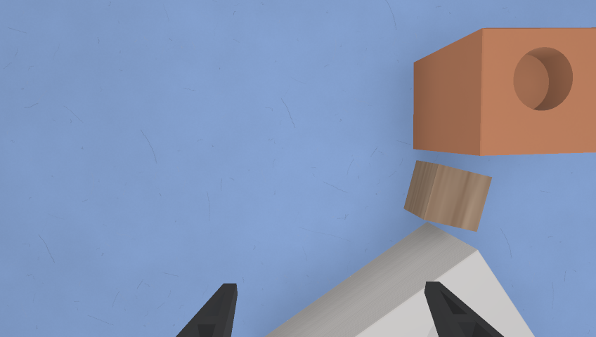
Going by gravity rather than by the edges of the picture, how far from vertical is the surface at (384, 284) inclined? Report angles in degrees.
0
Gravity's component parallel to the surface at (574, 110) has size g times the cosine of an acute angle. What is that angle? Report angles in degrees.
90
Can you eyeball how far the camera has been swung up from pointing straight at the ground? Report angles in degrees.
7
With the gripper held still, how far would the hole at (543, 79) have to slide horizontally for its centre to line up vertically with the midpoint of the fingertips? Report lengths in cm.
12
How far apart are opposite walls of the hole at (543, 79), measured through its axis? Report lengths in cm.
3
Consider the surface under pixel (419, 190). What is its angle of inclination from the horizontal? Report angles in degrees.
90
